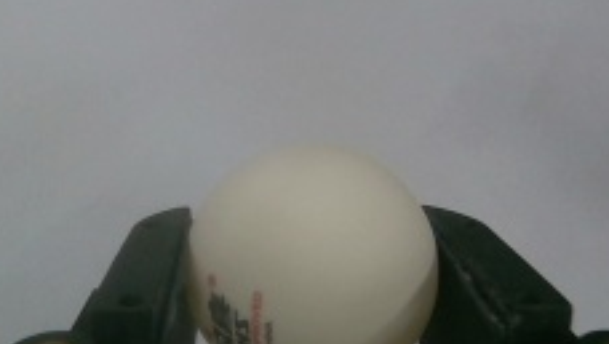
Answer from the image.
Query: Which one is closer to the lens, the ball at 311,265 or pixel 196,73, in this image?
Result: Going with the ball at 311,265.
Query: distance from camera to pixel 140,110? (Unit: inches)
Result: Somewhere near 8.9 inches.
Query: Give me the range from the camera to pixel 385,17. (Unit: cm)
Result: Around 31.7 centimetres.
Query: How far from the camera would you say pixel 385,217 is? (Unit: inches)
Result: Somewhere near 2.8 inches.
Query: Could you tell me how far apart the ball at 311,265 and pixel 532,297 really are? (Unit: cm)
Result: Close to 2.8 centimetres.
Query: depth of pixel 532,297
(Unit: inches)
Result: The camera is 2.8 inches from pixel 532,297.
